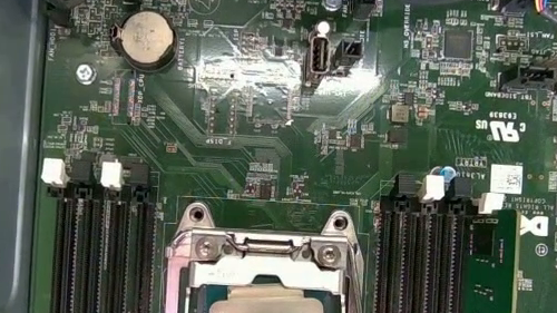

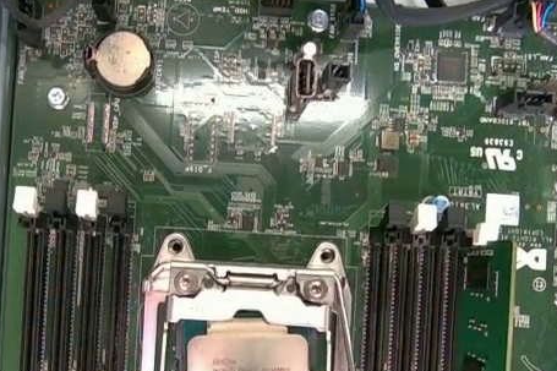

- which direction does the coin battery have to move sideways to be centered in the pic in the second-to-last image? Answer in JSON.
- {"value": "right"}
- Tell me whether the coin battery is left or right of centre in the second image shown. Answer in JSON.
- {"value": "left"}
